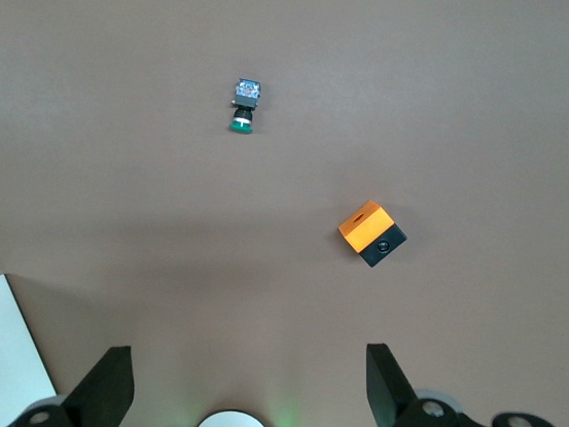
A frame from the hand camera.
Q: If I drew a straight line from the surface at [262, 372] to the surface at [203, 367], how long would it be?
A: 4.3 in
Q: I want to know how far the surface at [275, 348] is from the surface at [125, 98].
A: 19.6 in
Q: If I'm looking through this camera, how far away is the surface at [125, 98]?
A: 25.1 in
Q: camera to the surface at [412, 137] distance pls
A: 25.6 in
Q: Out of the surface at [418, 24] and the surface at [275, 348], which one is the farther away?
A: the surface at [275, 348]
Q: How distant is the surface at [323, 212] from the surface at [418, 24]?
A: 13.1 in
